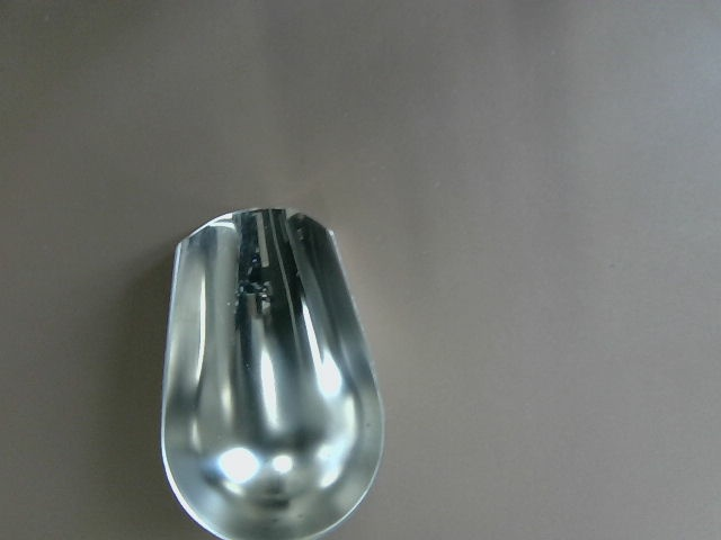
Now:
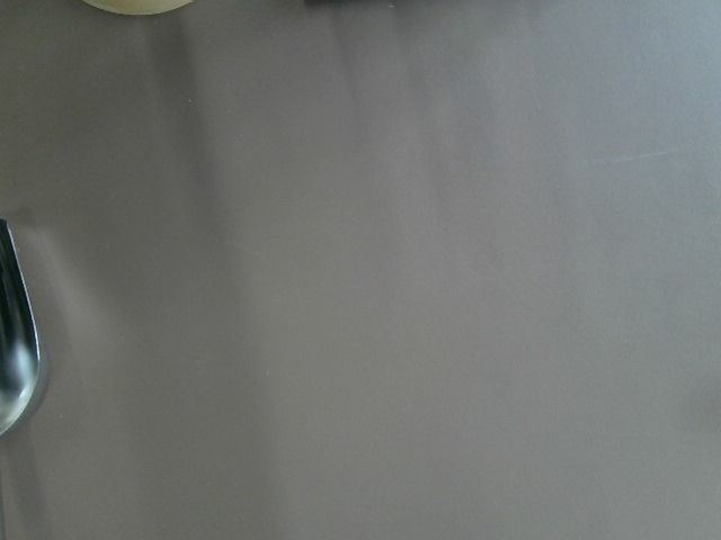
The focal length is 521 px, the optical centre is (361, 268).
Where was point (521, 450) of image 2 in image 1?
out of view
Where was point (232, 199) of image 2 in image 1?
[592, 170]
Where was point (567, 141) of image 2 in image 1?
out of view
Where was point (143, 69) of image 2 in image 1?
out of view
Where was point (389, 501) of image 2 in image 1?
out of view
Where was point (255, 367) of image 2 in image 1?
[597, 392]
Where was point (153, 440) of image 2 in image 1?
[460, 485]
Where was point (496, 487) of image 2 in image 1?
out of view
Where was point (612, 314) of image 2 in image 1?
out of view
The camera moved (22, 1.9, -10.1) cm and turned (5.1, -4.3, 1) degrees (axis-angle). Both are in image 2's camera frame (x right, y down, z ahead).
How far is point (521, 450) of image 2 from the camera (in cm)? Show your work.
Match in image 1: out of view, so can't triangulate
Depth ~ 36.4 cm
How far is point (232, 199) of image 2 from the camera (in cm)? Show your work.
Match in image 1: (592, 170)
Lens distortion: small
With the camera's turn undone = (592, 170) rotated by (-5.1, 4.3, -1) degrees = (636, 210)
Parallax in x = 636 - 232 = 404 px
Pixels from centre = 636 - 361 = 275 px
Depth = (focal length * move right - pixels from centre * move ahead) / parallax = (521 * 22 - 275 * (-10.1)) / 404 = (11462 - (-2777.5)) / 404 = 14239.5 / 404 = 35.2 cm
